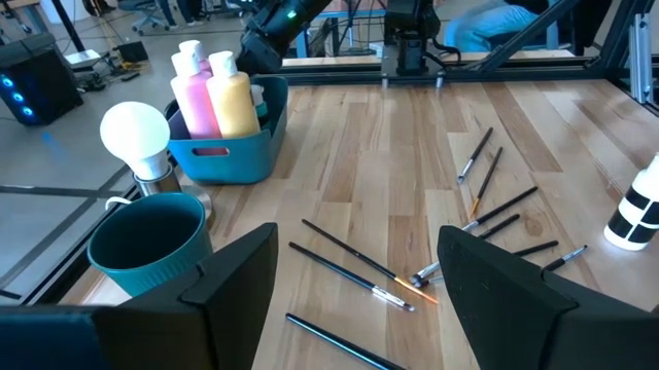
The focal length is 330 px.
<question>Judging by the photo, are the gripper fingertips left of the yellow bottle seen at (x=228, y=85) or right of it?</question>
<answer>right</answer>
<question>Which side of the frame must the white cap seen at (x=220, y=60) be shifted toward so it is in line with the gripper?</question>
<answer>right</answer>
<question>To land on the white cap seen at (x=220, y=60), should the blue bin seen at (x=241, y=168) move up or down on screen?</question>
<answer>up</answer>
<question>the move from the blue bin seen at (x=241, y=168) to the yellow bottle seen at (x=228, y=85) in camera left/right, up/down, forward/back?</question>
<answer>0.002 metres to the left, then 0.091 metres up, then 0.049 metres back</answer>
